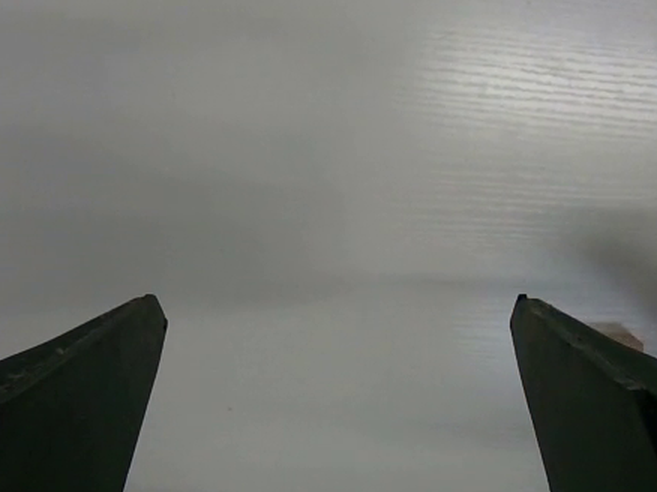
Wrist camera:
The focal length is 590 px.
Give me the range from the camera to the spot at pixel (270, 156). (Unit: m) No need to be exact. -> 0.31
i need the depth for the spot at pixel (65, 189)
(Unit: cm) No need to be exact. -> 31
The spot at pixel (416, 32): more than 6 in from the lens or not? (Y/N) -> Y.
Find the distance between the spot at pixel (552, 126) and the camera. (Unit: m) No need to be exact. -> 0.30
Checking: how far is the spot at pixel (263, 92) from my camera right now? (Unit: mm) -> 297
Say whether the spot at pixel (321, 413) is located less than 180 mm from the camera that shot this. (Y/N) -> N.
